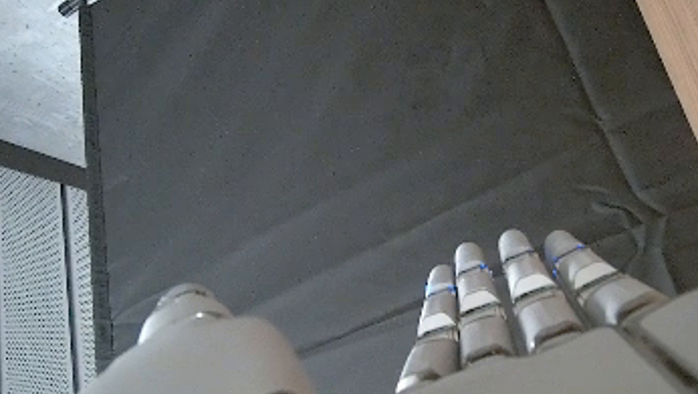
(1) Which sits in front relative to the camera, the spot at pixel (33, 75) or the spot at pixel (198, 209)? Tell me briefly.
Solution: The spot at pixel (198, 209) is in front.
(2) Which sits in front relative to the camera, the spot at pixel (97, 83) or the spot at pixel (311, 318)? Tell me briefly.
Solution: The spot at pixel (311, 318) is in front.
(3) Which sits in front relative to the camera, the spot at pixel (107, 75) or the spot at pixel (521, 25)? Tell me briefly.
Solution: The spot at pixel (521, 25) is in front.
